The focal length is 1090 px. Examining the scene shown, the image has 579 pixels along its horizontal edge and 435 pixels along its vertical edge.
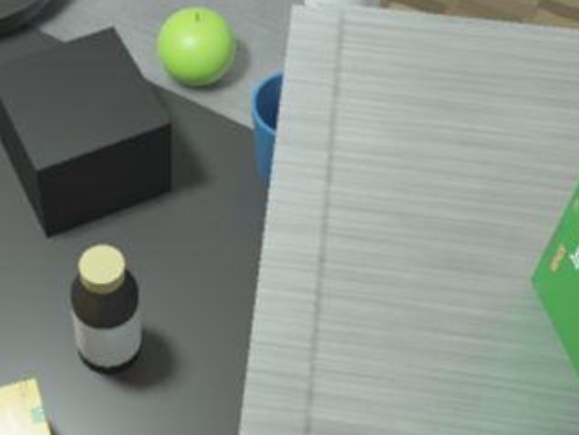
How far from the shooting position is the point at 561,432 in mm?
307

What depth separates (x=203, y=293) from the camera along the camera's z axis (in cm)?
86.2

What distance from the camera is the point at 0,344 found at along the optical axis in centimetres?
82.0

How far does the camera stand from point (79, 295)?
0.745 metres

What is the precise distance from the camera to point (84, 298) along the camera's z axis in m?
0.742

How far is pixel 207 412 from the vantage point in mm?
805

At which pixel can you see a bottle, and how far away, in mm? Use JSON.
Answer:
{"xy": [106, 313], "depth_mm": 745}

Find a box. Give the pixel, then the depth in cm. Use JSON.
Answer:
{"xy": [81, 130], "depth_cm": 82.6}
